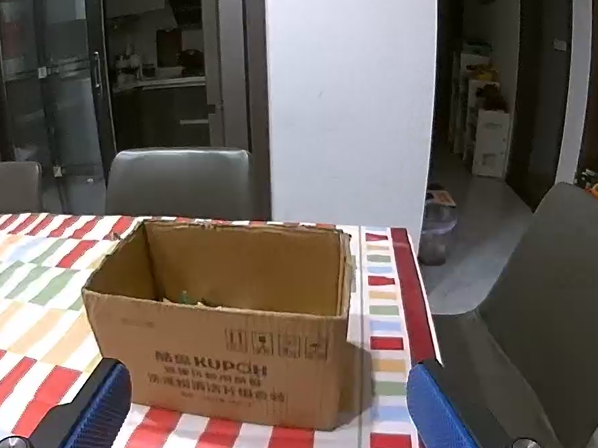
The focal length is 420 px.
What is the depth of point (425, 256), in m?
2.00
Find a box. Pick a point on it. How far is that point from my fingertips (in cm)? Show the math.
Where the fingertips would meet: pixel (272, 361), depth ≈ 12.9 cm
Box: pixel (223, 322), depth ≈ 31.6 cm
Forward = object depth − fingertip depth = 31.6 − 12.9 = 18.7 cm
Right of the fingertips ≈ -3.6 cm
Down from the fingertips ≈ 2.2 cm
Distance = √(forward² + right² + down²) = √(18.7² + (-3.6)² + 2.2²) = 19.2 cm
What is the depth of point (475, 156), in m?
3.19
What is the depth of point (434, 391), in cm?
10.0
